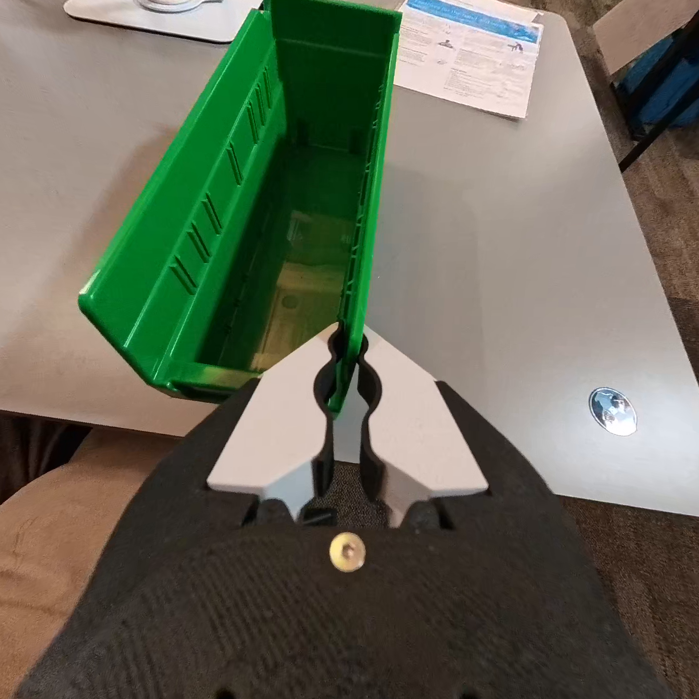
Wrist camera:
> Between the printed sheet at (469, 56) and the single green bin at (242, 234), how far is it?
Around 45.0cm.
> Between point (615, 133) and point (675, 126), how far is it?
Around 43.8cm.
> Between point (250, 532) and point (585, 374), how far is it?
Around 26.5cm.
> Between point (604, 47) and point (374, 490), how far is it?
Around 288.2cm.
